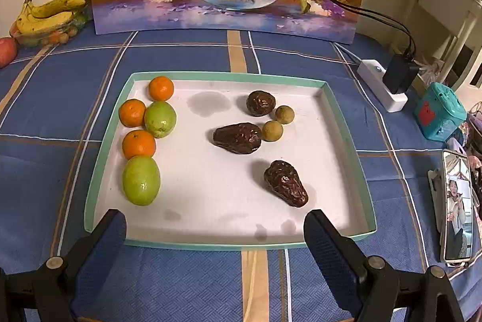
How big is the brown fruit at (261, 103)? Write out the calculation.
True span ≈ 3.9 cm
Edges: (246, 103), (275, 103)
Span in pixels = 275 - 246 = 29 px
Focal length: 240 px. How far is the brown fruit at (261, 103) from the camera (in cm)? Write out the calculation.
Depth = focal length * true span / span in pixels = 240 * 3.9 / 29 = 32.3 cm
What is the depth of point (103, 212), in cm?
23.7
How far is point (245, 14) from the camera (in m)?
0.45
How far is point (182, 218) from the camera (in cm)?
24.1
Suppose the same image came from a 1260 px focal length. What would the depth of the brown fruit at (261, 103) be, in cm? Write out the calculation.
Depth = focal length * true span / span in pixels = 1260 * 3.9 / 29 = 169.4 cm
